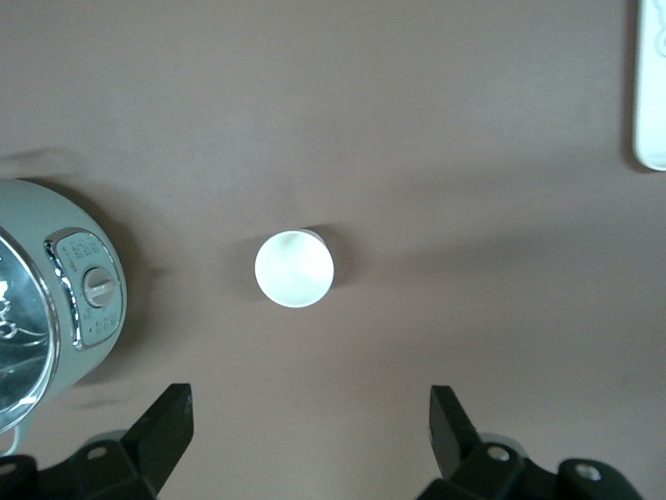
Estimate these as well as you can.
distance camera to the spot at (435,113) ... 0.440 metres.
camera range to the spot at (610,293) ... 0.479 metres.
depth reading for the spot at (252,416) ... 0.527 metres.
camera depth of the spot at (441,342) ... 0.497 metres.
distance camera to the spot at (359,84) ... 0.436 metres.
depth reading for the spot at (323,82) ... 0.436 metres.
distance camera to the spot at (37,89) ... 0.444 metres.
